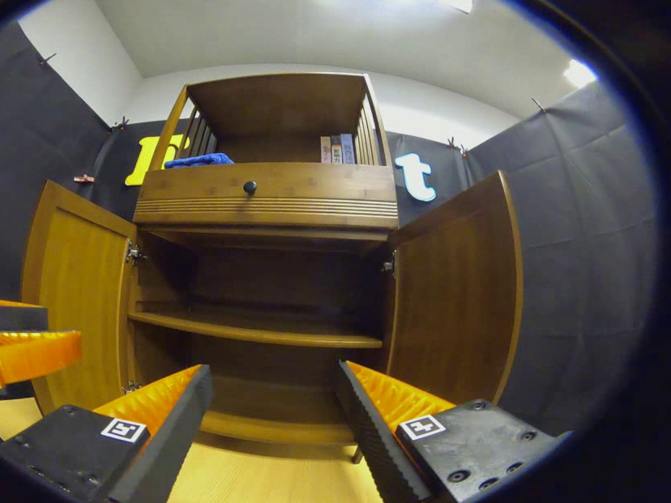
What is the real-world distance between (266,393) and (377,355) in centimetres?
46.4

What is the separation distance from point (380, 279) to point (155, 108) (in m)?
2.13

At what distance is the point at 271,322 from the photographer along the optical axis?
2.233 ft

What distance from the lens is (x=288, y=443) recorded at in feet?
1.39

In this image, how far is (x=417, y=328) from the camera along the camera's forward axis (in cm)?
38.0

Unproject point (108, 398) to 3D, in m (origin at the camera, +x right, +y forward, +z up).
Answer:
(-0.458, 0.309, -0.378)

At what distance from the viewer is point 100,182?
855 millimetres

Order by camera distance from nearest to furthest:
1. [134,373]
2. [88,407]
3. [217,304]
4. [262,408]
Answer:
[88,407] → [134,373] → [262,408] → [217,304]

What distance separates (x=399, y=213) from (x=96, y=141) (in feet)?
5.36

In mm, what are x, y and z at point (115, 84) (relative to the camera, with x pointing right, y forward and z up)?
(-1646, 1094, 1600)

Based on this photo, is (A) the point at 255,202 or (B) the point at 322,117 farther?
(B) the point at 322,117

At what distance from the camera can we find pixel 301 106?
0.81 metres

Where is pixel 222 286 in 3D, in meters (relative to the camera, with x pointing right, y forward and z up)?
(-0.386, 0.829, -0.140)

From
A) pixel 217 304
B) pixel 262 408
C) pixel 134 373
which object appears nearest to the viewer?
pixel 134 373

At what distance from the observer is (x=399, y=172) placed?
1229mm

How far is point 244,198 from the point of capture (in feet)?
1.63

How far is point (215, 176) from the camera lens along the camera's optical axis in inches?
19.93

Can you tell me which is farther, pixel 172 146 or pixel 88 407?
pixel 172 146

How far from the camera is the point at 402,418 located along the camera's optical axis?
3.29 inches

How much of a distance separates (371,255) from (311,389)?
579 millimetres

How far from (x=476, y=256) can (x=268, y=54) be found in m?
2.39

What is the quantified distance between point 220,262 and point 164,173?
0.44 metres

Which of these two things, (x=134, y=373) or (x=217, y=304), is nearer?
(x=134, y=373)
